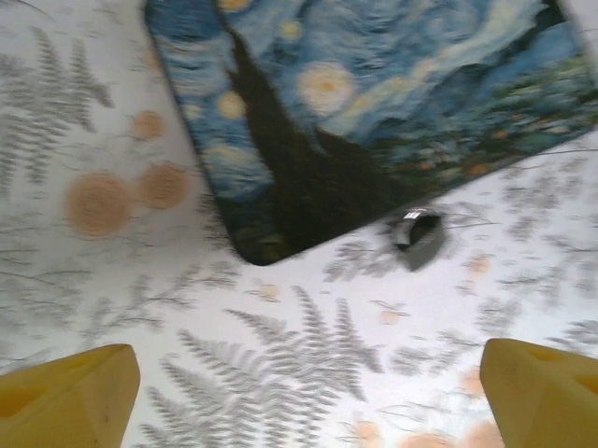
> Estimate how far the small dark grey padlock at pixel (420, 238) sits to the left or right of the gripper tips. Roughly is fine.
63 mm right
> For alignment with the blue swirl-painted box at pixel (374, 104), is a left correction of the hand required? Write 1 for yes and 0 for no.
0
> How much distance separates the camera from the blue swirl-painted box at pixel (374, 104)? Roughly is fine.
151 mm
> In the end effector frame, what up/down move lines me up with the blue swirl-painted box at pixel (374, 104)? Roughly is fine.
51 mm up
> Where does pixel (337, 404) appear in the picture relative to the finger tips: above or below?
below
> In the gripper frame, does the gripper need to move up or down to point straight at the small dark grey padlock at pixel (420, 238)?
down
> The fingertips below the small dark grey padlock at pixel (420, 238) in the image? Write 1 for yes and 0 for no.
1
